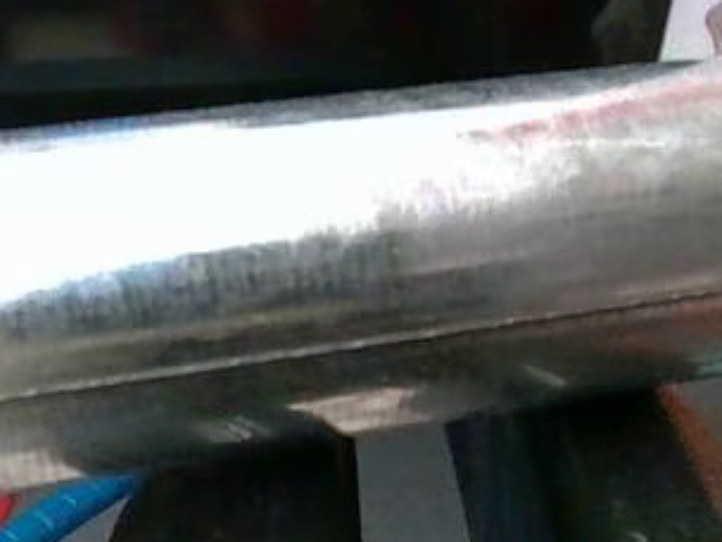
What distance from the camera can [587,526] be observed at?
0.210ft

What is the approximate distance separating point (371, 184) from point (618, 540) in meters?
0.028

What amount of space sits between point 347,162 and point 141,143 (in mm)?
15

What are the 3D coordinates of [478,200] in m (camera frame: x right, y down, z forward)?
(0.008, -0.004, 0.065)

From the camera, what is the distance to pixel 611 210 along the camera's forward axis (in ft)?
0.217

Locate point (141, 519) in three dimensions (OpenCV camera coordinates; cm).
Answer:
(-1.6, 1.8, 6.7)

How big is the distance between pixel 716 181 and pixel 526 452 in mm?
23

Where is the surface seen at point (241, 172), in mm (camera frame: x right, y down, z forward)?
(-8, -7, 66)

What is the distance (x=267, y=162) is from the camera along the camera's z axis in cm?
6.6

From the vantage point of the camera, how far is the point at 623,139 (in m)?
0.068

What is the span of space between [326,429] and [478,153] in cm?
2.2

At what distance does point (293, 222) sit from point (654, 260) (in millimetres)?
24

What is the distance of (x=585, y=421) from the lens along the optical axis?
71 millimetres

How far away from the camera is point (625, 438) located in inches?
2.73

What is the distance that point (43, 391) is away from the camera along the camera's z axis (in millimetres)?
62

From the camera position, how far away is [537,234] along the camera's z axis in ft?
0.214

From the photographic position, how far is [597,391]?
71 mm

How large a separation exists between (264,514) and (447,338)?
0.67 inches
